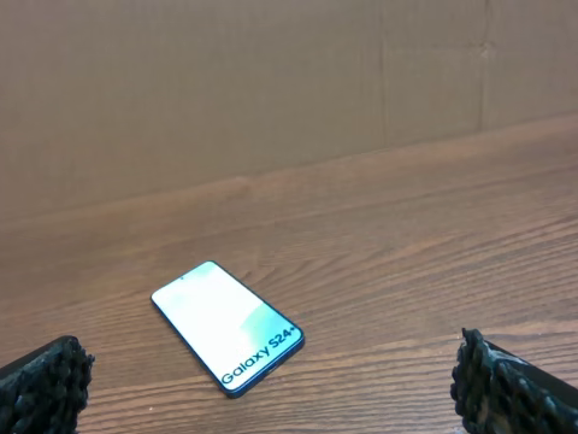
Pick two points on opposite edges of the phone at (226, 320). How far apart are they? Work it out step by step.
Real size ≈ 7.2 cm
Endpoints: (191, 349), (257, 296)
Apparent size = √((257 − 191)² + (349 − 296)²) = 85 px
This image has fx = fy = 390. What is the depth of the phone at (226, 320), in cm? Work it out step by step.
Depth = focal length × real size ÷ apparent size = 390 × 7.2 ÷ 85 = 33.0 cm
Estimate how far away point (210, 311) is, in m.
0.353
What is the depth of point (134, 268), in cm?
45.6
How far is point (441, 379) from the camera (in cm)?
26.1
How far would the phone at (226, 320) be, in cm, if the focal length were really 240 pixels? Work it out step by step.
Depth = focal length × real size ÷ apparent size = 240 × 7.2 ÷ 85 = 20.3 cm
